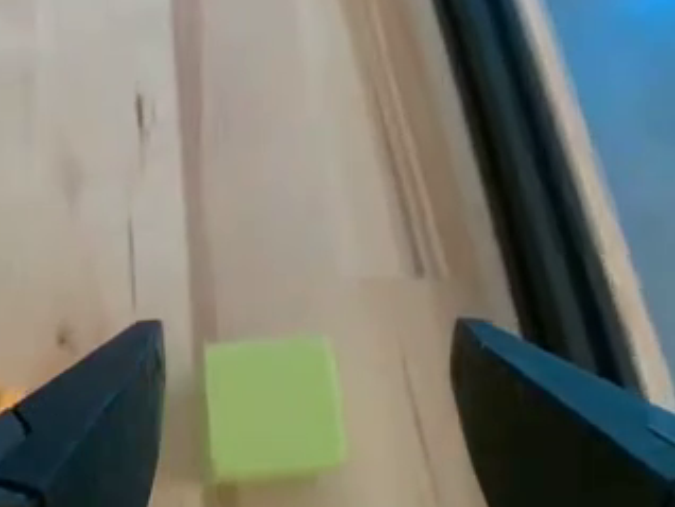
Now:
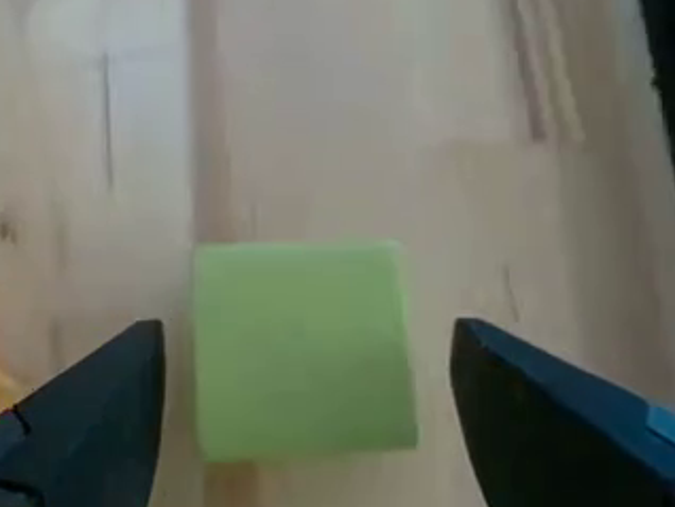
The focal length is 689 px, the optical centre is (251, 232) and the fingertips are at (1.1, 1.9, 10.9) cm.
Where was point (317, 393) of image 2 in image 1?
[283, 432]
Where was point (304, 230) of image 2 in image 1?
[268, 334]
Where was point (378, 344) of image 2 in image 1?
[320, 402]
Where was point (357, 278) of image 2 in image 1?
[305, 360]
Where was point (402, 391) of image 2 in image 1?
[334, 430]
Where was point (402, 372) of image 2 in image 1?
[333, 419]
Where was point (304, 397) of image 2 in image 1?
[276, 434]
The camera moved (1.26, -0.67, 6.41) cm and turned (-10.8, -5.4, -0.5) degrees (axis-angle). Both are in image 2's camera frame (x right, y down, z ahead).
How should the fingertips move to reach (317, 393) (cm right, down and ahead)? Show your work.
Same point in image 1: (283, 432)
Lens distortion: small
Without the rotation = (283, 432) rotated by (10.8, 5.4, 0.5) degrees = (345, 299)
Parallax in y = 299 - 393 = -94 px
Pixels from centre = 299 - 232 = 67 px
Depth = (focal length · move down - pixels from centre · move ahead) / parallax = (689 · (-0.67) - 67 · 6.41) / (-94) = (-461.63 - 429.47) / (-94) = -891.1 / (-94) = 9.5 cm
Right of the camera = (x - centre x) · depth / focal length = (317 - 251) · 9.5 / 689 = 0.9 cm
Down from the camera = (y - centre y) · depth / focal length = (393 - 232) · 9.5 / 689 = 2.2 cm
Offset = (right, down, depth) - fingertips = (0.9, 2.2, 9.5) - (1.1, 1.9, 10.9) = (-0.2, 0.3, -1.4) cm
Is that point where the fingertips would close? yes
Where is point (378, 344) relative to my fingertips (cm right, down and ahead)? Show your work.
Same point in image 1: (320, 402)
Lens distortion: small
Without the rotation = (320, 402) rotated by (10.8, 5.4, 0.5) degrees = (383, 271)
Parallax in y = 271 - 344 = -73 px
Pixels from centre = 271 - 232 = 39 px
Depth = (focal length · move down - pixels from centre · move ahead) / parallax = (689 · (-0.67) - 39 · 6.41) / (-73) = (-461.63 - 249.99) / (-73) = -711.62 / (-73) = 9.7 cm
Right of the camera = (x - centre x) · depth / focal length = (378 - 251) · 9.7 / 689 = 1.8 cm
Down from the camera = (y - centre y) · depth / focal length = (344 - 232) · 9.7 / 689 = 1.6 cm
Offset = (right, down, depth) - fingertips = (1.8, 1.6, 9.7) - (1.1, 1.9, 10.9) = (0.7, -0.3, -1.2) cm
Is that point where the fingertips would close? yes
